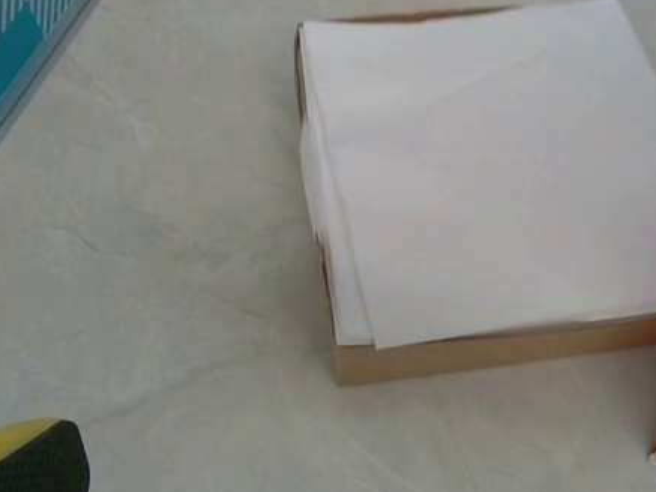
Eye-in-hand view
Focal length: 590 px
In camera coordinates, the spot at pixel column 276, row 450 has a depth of 0.286 m.
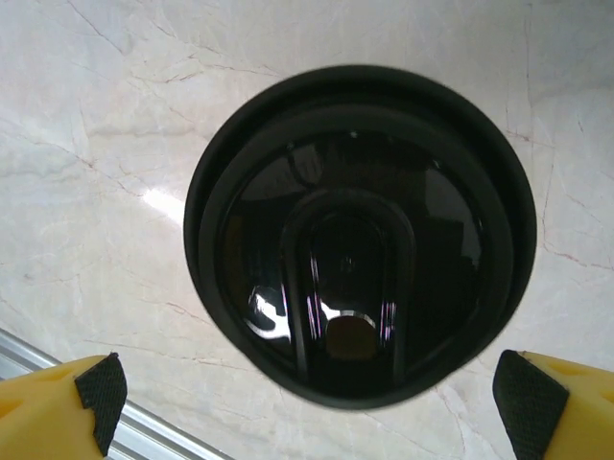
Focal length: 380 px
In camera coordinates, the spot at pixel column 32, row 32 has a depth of 0.203 m.
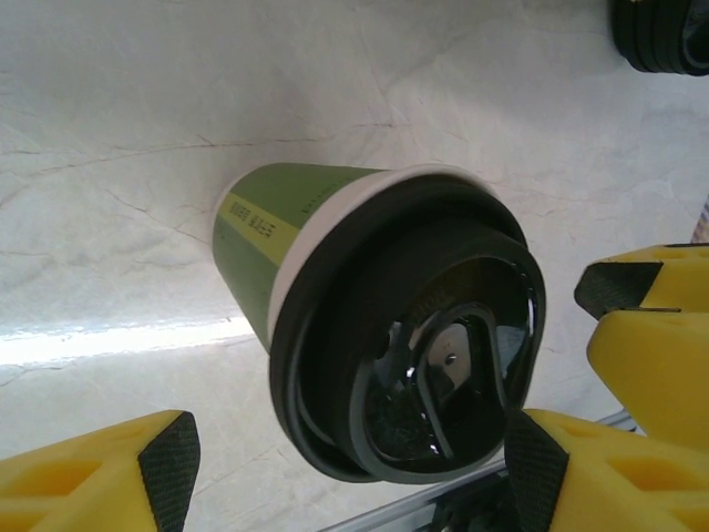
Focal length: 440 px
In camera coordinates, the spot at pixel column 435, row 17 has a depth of 0.226 m.
